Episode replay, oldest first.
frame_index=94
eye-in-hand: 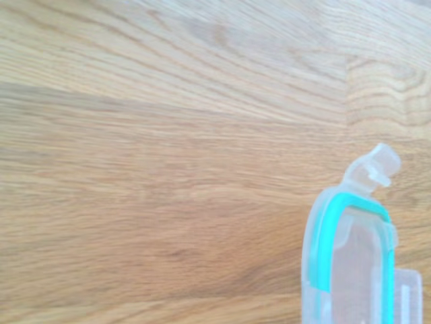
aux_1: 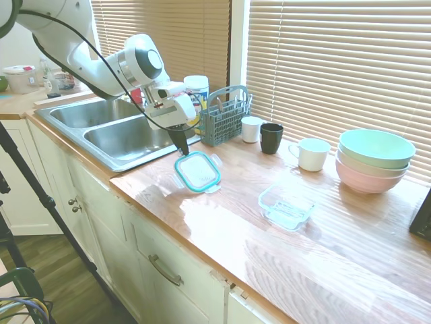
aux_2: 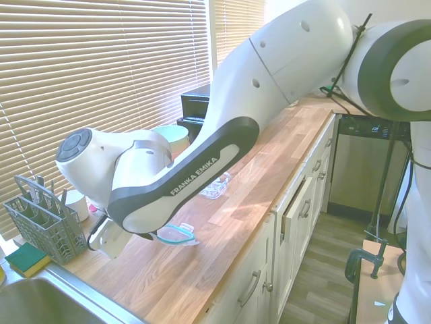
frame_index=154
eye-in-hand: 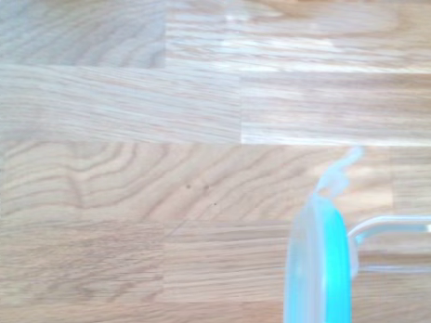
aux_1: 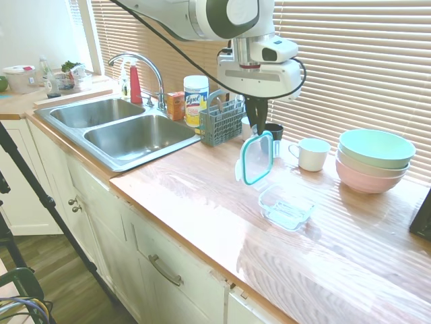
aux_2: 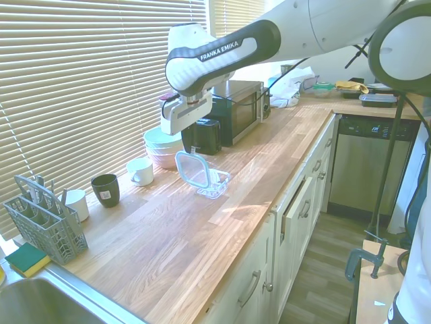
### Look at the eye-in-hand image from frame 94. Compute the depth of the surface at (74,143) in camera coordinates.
About 7.6 in.

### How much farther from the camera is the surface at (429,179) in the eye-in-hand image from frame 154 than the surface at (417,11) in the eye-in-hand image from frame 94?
2.8 in.

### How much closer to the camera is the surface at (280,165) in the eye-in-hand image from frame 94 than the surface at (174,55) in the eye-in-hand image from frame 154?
5.4 in.

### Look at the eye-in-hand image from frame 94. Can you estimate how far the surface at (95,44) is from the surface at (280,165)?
About 4.7 in.

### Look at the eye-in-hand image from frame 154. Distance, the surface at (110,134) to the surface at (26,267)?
About 3.8 in.

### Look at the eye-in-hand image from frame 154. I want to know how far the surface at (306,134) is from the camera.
About 14.6 in.

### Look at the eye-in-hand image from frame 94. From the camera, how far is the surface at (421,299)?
About 10.6 in.

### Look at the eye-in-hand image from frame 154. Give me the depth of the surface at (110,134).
About 14.3 in.

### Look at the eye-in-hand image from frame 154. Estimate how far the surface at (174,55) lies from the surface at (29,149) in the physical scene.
About 4.5 in.

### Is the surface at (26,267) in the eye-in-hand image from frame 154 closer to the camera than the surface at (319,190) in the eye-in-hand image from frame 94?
No.

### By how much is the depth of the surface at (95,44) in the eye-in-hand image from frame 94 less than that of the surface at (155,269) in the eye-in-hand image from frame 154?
5.7 in.

